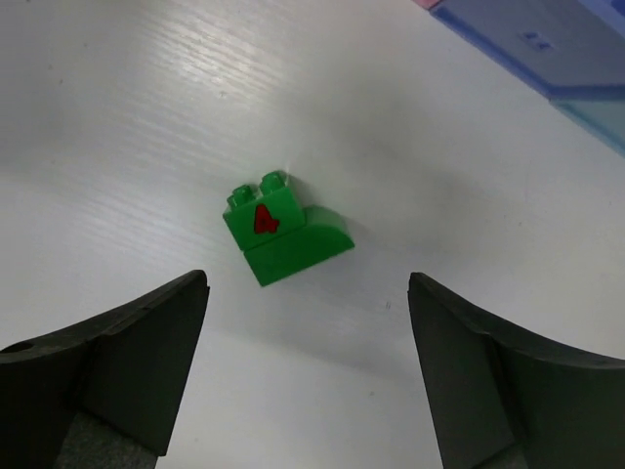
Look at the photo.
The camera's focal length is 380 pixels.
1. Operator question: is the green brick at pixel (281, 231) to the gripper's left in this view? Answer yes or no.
yes
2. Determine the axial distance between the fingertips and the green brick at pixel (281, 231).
28 millimetres
